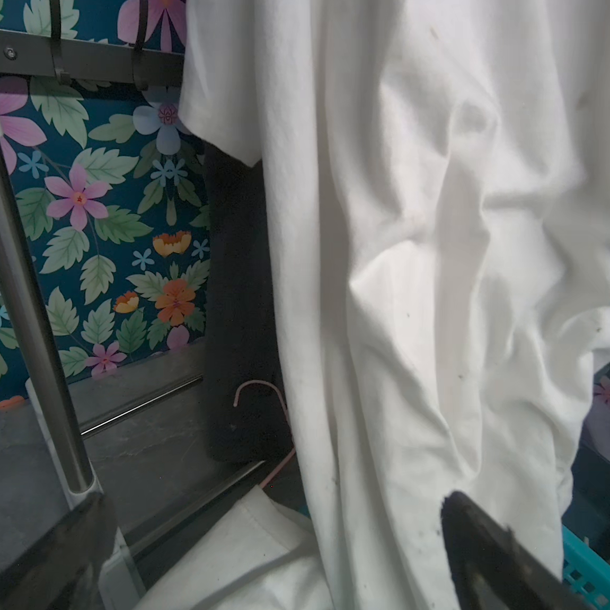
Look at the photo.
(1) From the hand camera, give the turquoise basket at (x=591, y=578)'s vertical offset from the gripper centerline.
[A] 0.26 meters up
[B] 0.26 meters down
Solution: [B]
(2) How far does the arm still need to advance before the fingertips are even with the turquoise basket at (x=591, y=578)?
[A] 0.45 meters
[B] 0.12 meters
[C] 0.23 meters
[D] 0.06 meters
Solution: [B]
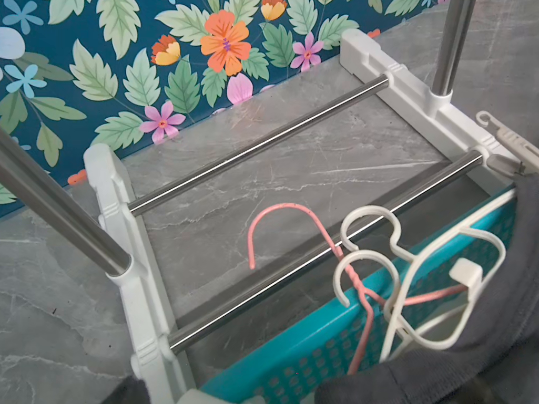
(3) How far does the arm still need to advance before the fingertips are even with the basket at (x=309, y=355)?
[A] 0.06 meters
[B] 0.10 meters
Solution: [B]
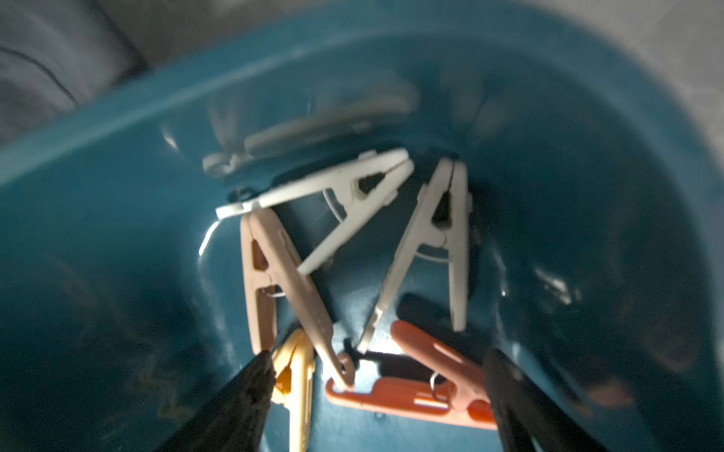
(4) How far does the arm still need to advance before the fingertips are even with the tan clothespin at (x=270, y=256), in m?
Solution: 0.02 meters
